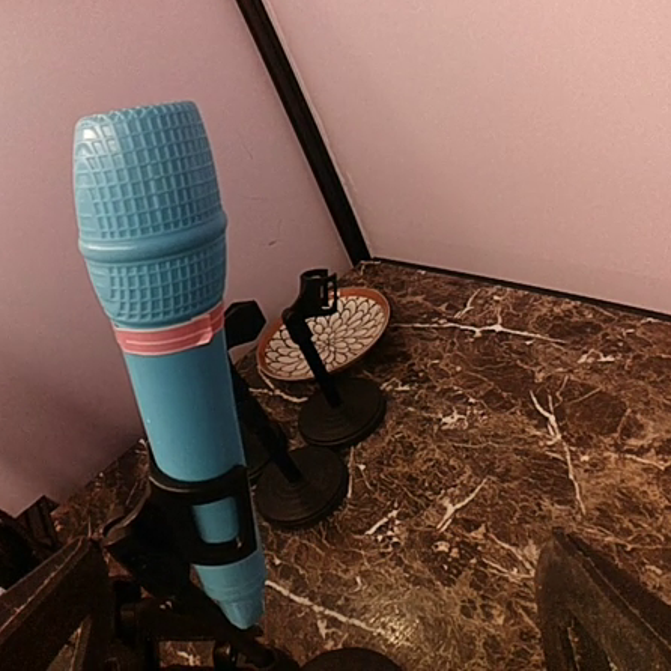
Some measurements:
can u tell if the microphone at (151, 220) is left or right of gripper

left

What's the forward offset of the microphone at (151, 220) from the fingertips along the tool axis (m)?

0.060

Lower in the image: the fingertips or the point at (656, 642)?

the point at (656, 642)

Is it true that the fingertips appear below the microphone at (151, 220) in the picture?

yes

